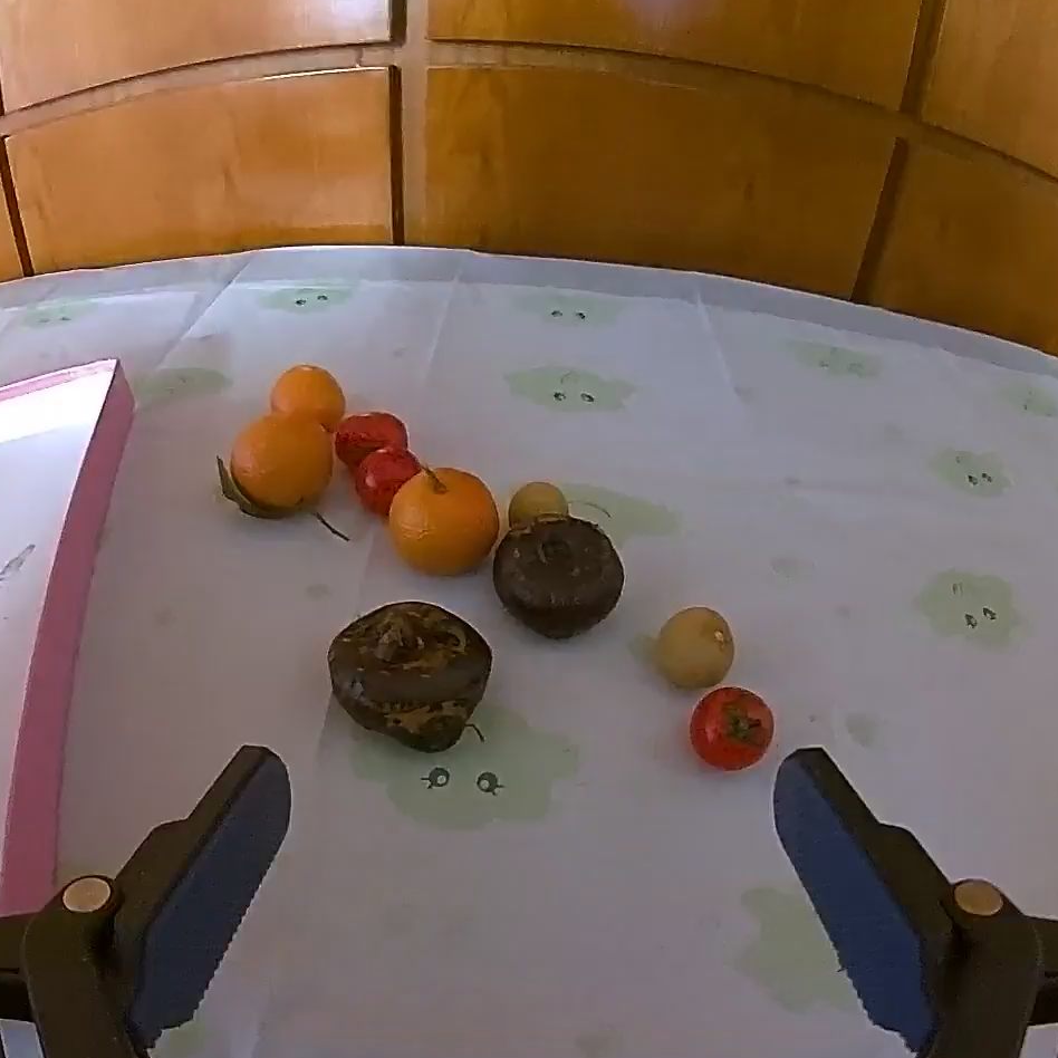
Q1. What gripper opening do I need for the pale round fruit at (696, 648)?
A1. Around 1.0 in.

Q2. Give the 3D distance separating the pale round fruit at (696, 648) and the red tomato at (362, 432).
A2. Around 6.4 in.

Q3. At what distance from the camera does the pale round fruit at (696, 648) appear?
A3. Around 8.6 in.

